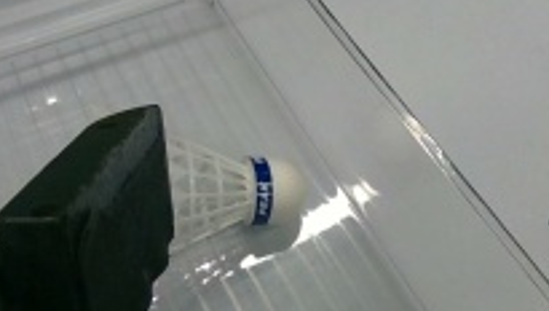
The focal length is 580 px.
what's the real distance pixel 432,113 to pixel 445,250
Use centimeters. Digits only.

7.0

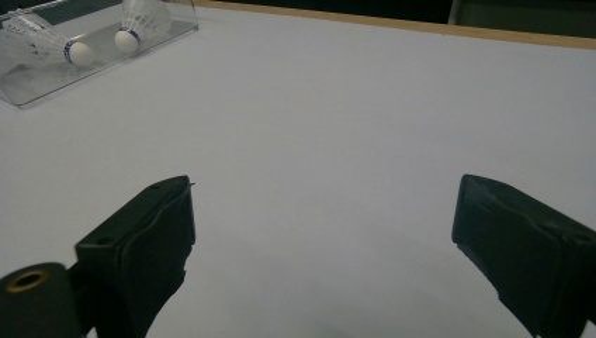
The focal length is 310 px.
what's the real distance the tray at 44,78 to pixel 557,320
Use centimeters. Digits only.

47.7

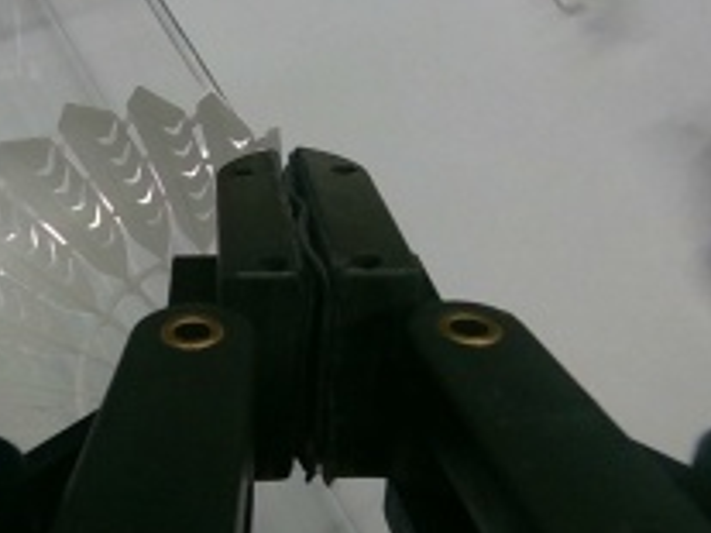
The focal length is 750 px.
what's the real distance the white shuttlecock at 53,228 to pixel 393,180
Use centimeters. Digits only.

14.5

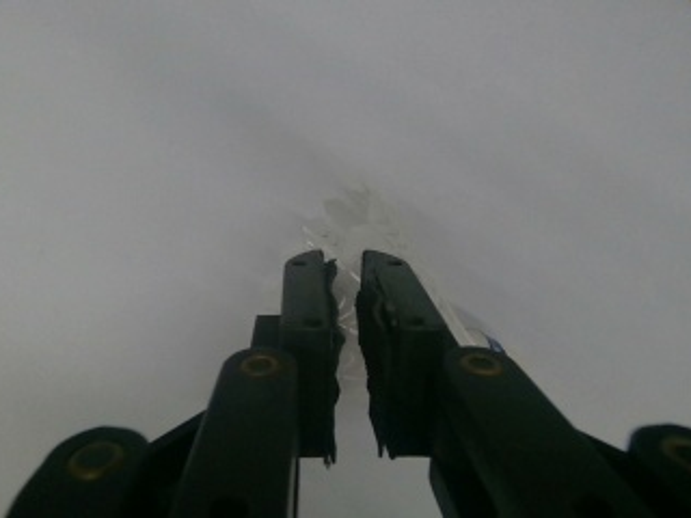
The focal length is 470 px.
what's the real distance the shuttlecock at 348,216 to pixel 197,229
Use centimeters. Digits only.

5.0

